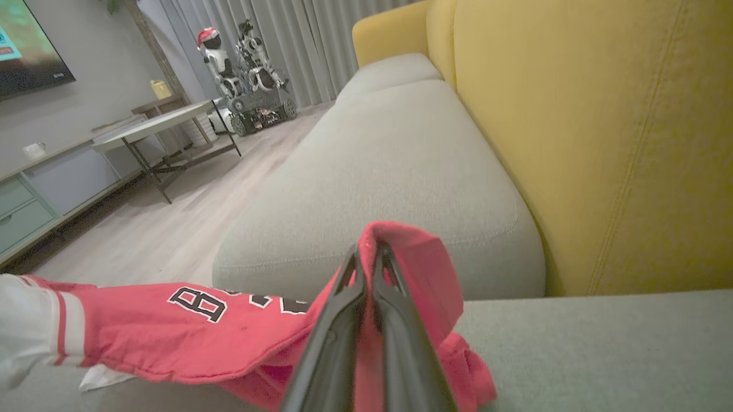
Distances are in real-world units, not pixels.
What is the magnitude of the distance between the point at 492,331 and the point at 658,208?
0.221 m

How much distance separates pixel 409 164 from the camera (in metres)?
0.554

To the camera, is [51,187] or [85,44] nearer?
[51,187]

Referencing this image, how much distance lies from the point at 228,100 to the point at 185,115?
4.887 feet

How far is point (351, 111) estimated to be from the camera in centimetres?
102.1

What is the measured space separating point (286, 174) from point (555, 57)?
0.560 meters

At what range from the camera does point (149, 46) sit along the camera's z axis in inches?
105.22

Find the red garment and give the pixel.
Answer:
[171,337]

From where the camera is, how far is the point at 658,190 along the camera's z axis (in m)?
0.266

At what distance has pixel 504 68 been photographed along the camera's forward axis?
538mm

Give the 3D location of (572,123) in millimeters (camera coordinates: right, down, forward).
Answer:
(243, -125, 326)

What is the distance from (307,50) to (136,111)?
1.819m

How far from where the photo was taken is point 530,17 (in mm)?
404

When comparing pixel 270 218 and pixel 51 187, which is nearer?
pixel 270 218

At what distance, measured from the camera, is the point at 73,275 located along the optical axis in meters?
1.360

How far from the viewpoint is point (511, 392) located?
19.1cm

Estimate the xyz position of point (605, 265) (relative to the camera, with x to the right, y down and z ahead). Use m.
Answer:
(0.295, 0.044, 0.341)

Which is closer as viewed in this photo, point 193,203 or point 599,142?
point 599,142
